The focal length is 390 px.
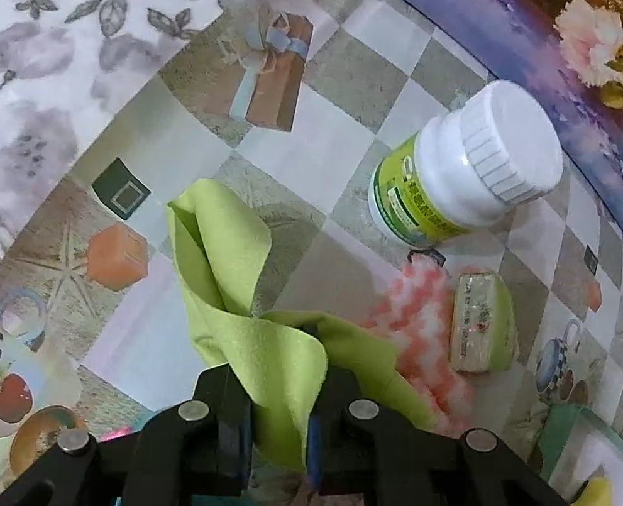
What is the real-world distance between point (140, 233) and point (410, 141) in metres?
0.138

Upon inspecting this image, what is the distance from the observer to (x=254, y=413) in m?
0.092

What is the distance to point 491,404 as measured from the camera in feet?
0.744

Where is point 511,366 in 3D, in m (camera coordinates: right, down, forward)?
(0.142, 0.080, 0.238)

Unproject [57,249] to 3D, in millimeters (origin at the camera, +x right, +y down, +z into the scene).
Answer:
(-114, 0, 147)

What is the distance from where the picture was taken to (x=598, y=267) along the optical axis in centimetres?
29.8

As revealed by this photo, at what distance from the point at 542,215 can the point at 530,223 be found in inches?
0.83

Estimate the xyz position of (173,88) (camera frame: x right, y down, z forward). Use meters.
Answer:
(-0.069, -0.083, 0.174)

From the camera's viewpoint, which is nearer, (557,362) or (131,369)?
(131,369)

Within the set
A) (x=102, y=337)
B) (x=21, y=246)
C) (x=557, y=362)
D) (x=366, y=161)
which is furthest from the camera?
(x=557, y=362)

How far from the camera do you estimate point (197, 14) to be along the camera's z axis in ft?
0.686

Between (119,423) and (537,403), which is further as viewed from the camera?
(537,403)

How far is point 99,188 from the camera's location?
15.7 cm

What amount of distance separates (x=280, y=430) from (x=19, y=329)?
5.20 inches

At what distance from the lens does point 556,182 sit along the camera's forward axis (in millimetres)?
136

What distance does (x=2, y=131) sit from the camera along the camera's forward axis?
0.154m

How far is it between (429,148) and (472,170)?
0.080ft

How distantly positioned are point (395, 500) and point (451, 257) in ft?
0.641

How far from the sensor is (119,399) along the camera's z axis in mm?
155

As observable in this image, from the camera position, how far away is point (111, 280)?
0.161 meters

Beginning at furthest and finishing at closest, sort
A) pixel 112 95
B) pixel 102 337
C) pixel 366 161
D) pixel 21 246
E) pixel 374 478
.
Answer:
pixel 366 161, pixel 112 95, pixel 102 337, pixel 21 246, pixel 374 478

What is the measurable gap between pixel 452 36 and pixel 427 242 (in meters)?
0.212

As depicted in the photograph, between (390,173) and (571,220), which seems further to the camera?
(571,220)
